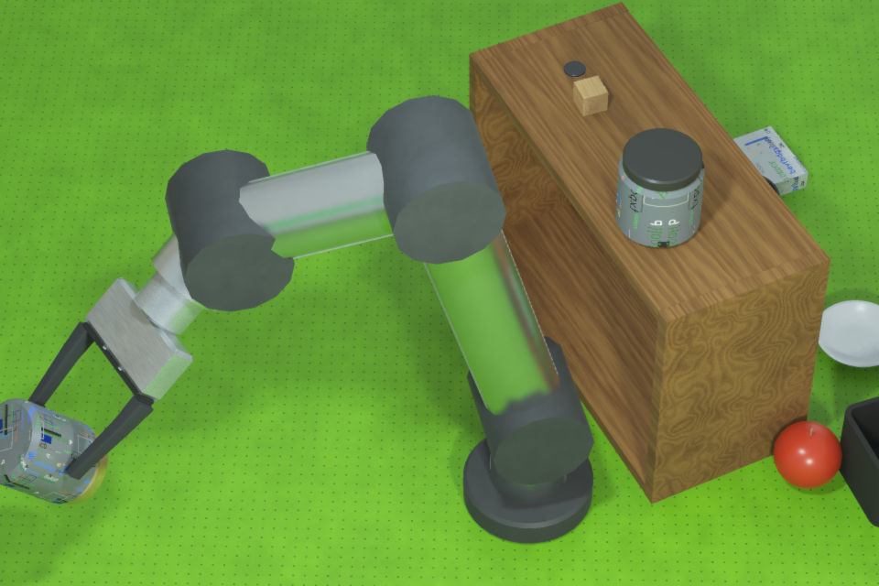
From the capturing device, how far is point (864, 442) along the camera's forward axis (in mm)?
2712

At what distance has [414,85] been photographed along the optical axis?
3224 mm

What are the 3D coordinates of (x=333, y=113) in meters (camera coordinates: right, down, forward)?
(-0.133, -0.226, 3.191)

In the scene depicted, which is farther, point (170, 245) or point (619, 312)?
point (619, 312)

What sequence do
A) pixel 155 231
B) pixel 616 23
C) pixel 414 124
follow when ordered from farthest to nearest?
pixel 155 231 → pixel 616 23 → pixel 414 124

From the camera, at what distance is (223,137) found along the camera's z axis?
3.16 metres

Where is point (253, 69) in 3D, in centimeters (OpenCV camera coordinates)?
(-23.9, -28.7, 324.8)

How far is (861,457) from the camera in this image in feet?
8.94

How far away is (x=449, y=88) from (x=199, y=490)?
0.70 m

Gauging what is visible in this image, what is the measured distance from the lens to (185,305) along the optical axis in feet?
8.13

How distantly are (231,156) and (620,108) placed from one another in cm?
49.0

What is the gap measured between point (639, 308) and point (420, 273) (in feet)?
0.87

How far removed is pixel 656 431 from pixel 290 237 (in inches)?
19.52

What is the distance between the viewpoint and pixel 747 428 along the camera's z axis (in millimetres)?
2753

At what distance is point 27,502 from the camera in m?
2.78

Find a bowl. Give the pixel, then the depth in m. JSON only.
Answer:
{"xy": [851, 333], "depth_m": 2.929}

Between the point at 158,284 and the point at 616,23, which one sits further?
the point at 616,23

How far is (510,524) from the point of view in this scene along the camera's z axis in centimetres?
271.4
